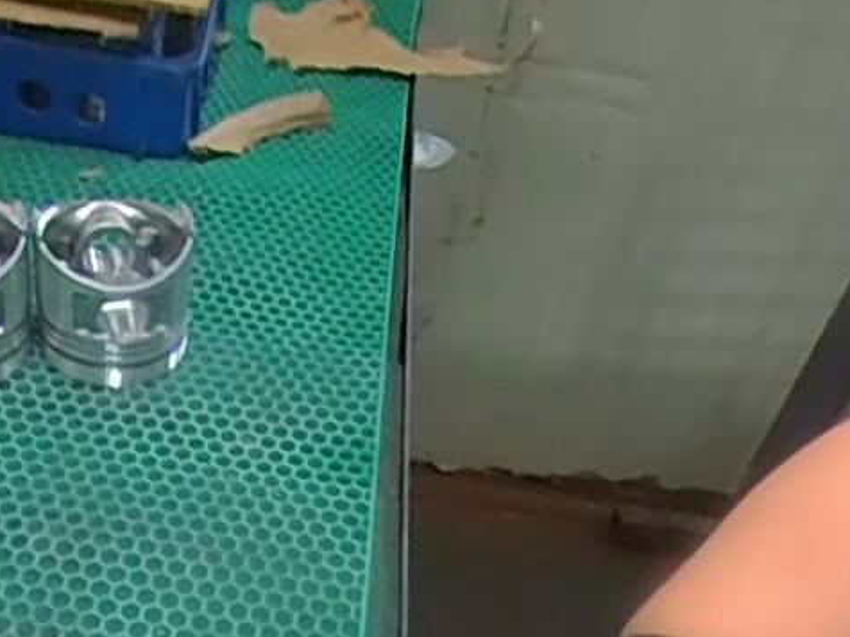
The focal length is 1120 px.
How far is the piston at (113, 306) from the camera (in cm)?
69.4
